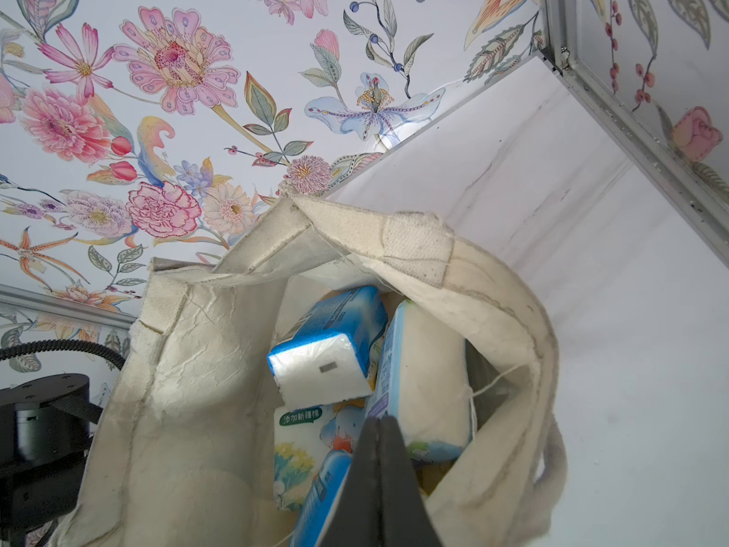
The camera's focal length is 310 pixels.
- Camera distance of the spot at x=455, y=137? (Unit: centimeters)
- 48.0 cm
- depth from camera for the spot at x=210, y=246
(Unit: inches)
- 29.4 in
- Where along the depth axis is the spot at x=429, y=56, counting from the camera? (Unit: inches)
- 18.7 in
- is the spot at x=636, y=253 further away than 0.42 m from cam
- No
